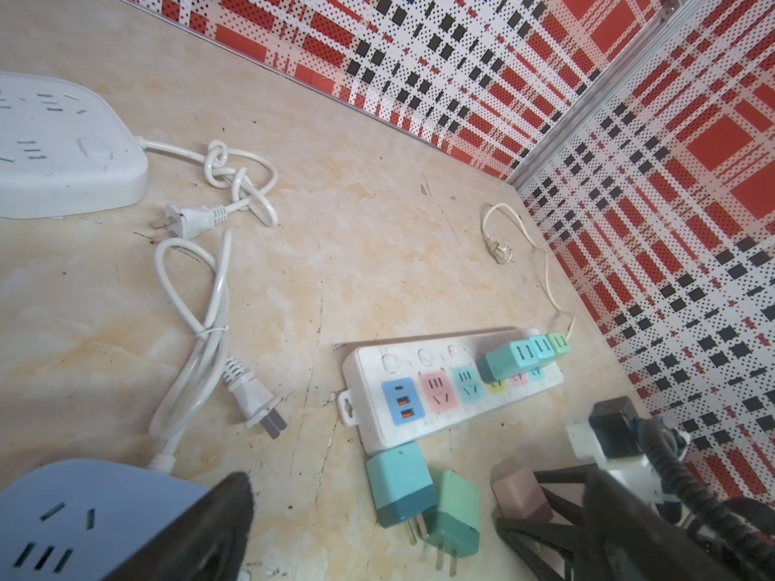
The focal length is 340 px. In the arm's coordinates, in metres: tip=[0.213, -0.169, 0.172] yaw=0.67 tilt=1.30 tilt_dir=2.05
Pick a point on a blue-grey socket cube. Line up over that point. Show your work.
Blue-grey socket cube: pixel (58, 539)
Where the gripper would land: (253, 571)
Error right in the picture ≈ -0.088 m
Error up in the picture ≈ 0.001 m
Picture right, in the arm's axes = (cos(yaw), sin(yaw)) = (cos(0.67), sin(0.67)) = (0.784, 0.621)
Picture up, in the arm's axes = (-sin(yaw), cos(yaw)) = (-0.621, 0.784)
Move = error right × picture right + error up × picture up = -0.088 × (0.784, 0.621) + 0.001 × (-0.621, 0.784) = (-0.070, -0.054) m
Target = tip + move = (0.213, -0.169) + (-0.070, -0.054) = (0.143, -0.223) m
Length of the move = √((-0.070)² + (-0.054)²) = 0.088 m
Lined up before the move (within 0.02 m)? 0.088 ≥ 0.02, so no
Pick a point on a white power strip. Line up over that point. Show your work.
White power strip: pixel (376, 433)
Where the gripper would land: (253, 571)
Error right in the picture ≈ 0.058 m
Error up in the picture ≈ 0.079 m
Picture right, in the arm's axes = (cos(yaw), sin(yaw)) = (cos(0.67), sin(0.67)) = (0.784, 0.621)
Picture up, in the arm's axes = (-sin(yaw), cos(yaw)) = (-0.621, 0.784)
Move = error right × picture right + error up × picture up = 0.058 × (0.784, 0.621) + 0.079 × (-0.621, 0.784) = (-0.004, 0.098) m
Target = tip + move = (0.213, -0.169) + (-0.004, 0.098) = (0.209, -0.071) m
Length of the move = √((-0.004)² + 0.098²) = 0.098 m
Lined up before the move (within 0.02 m)? 0.098 ≥ 0.02, so no
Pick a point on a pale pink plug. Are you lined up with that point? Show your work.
Pale pink plug: pixel (521, 492)
Where the gripper would land: (253, 571)
Error right in the picture ≈ 0.207 m
Error up in the picture ≈ 0.065 m
Picture right, in the arm's axes = (cos(yaw), sin(yaw)) = (cos(0.67), sin(0.67)) = (0.784, 0.621)
Picture up, in the arm's axes = (-sin(yaw), cos(yaw)) = (-0.621, 0.784)
Move = error right × picture right + error up × picture up = 0.207 × (0.784, 0.621) + 0.065 × (-0.621, 0.784) = (0.122, 0.180) m
Target = tip + move = (0.213, -0.169) + (0.122, 0.180) = (0.335, 0.011) m
Length of the move = √(0.122² + 0.180²) = 0.217 m
Lined up (within 0.02 m)? 0.217 ≥ 0.02, so no
